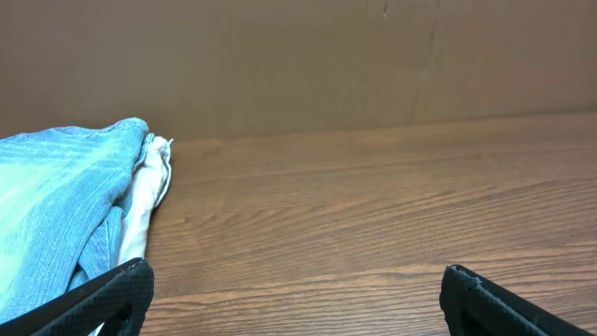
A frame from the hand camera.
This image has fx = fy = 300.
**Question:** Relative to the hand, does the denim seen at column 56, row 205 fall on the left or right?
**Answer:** left

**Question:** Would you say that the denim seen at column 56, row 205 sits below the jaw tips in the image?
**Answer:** no

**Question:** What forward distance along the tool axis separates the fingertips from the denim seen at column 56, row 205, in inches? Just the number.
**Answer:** 7.1

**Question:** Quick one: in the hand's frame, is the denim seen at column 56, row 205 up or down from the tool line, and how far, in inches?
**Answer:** down: 3.6

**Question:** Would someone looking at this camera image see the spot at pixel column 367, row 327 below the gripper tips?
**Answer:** yes

